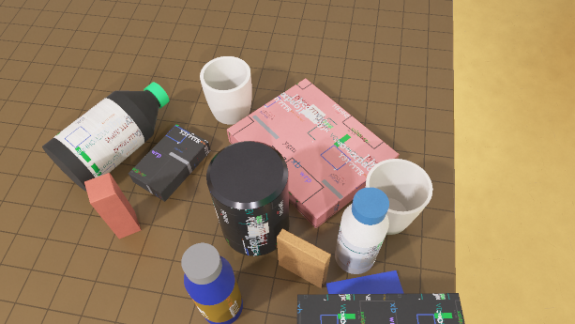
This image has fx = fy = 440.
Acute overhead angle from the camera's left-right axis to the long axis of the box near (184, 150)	57 degrees
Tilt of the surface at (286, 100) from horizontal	0 degrees
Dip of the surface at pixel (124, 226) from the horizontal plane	90 degrees
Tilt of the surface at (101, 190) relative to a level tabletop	0 degrees
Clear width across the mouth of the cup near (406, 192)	5.9 cm
